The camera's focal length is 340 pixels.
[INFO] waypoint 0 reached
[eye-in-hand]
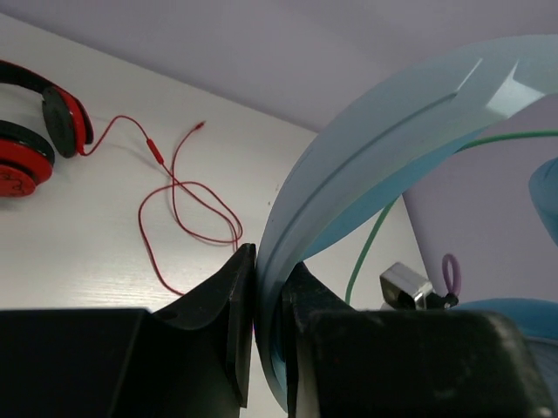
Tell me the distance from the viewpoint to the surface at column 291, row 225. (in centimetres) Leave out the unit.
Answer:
9.8
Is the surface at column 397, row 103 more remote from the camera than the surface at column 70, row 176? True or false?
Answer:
False
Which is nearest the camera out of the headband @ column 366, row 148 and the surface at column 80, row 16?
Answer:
headband @ column 366, row 148
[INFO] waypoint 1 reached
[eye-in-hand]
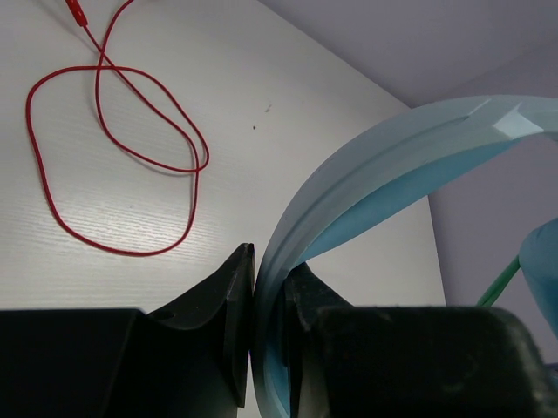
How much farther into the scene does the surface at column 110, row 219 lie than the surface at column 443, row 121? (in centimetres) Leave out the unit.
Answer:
22.2
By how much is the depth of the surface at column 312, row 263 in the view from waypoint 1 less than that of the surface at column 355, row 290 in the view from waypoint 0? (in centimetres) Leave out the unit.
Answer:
23.0
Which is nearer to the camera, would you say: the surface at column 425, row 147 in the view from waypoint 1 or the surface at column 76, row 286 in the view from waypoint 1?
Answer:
surface at column 425, row 147 in the view from waypoint 1
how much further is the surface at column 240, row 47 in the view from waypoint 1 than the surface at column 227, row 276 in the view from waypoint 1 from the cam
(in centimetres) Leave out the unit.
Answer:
36.1
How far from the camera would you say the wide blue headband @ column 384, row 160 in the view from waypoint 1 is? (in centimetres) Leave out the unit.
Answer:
8.2
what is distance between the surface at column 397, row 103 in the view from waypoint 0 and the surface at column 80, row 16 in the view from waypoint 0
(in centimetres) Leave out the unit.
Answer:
60.0
